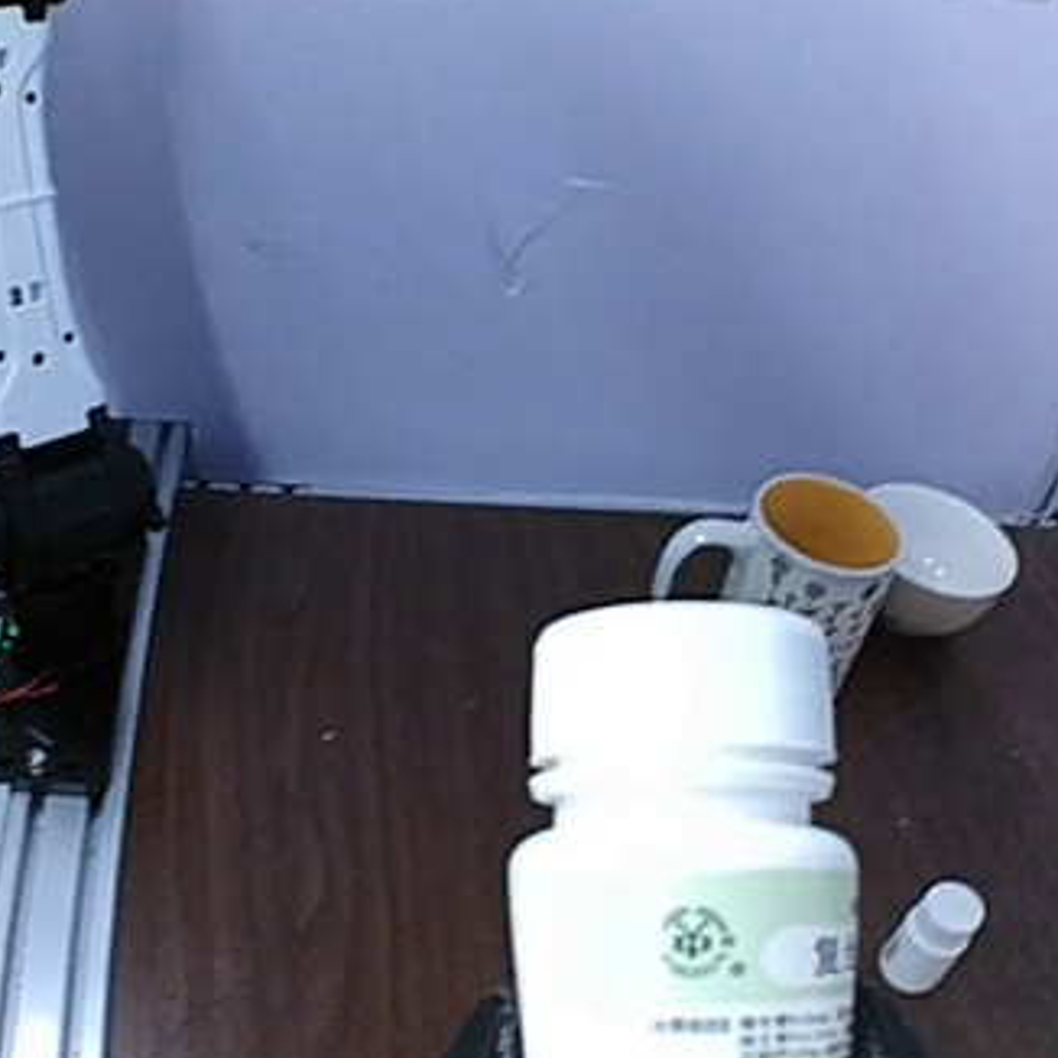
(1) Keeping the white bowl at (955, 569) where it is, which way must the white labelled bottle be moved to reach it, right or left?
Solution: right
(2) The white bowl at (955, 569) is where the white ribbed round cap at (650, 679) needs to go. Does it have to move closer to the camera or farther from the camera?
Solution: farther
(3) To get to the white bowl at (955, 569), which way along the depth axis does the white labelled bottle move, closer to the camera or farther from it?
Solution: farther
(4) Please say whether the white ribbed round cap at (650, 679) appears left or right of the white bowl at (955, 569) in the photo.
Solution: left
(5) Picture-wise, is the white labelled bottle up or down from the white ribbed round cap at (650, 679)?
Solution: down
